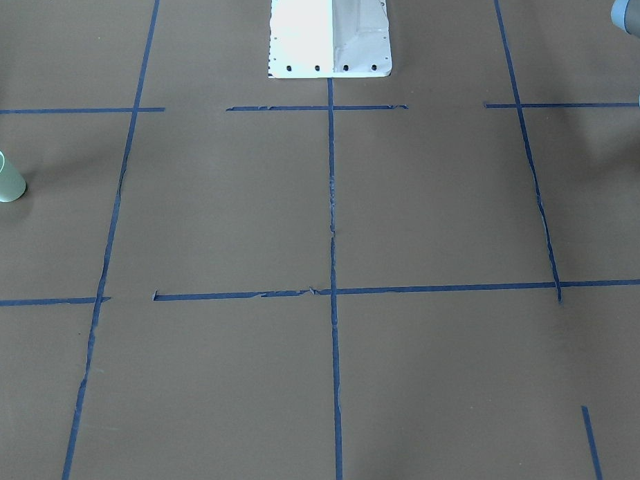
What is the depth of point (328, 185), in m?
0.924
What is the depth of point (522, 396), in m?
0.778
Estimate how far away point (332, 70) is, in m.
1.007
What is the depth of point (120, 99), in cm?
97.9
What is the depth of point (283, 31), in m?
1.058
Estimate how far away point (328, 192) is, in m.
0.918
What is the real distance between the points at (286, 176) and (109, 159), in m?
0.344
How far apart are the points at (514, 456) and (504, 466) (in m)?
0.024
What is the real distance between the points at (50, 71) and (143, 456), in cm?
80.4
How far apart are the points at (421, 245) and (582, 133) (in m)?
0.441
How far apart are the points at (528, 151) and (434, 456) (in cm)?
60.9
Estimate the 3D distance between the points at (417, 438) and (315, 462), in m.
0.160
